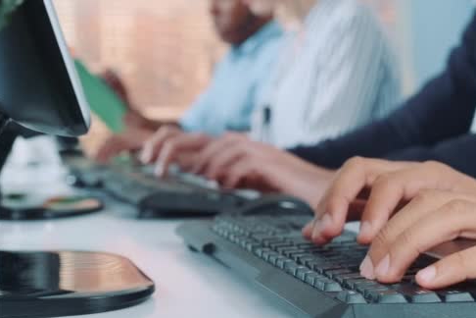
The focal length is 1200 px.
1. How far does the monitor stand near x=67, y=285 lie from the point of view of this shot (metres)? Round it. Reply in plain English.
1.2 meters from the camera.
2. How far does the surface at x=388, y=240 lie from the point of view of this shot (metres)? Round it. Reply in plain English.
Maybe 1.1 meters.
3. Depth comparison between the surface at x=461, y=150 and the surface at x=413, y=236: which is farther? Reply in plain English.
The surface at x=461, y=150 is the farther one.
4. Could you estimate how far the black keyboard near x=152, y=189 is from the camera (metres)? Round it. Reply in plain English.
Roughly 1.8 meters.
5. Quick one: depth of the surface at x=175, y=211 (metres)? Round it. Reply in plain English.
Its depth is about 1.8 meters.
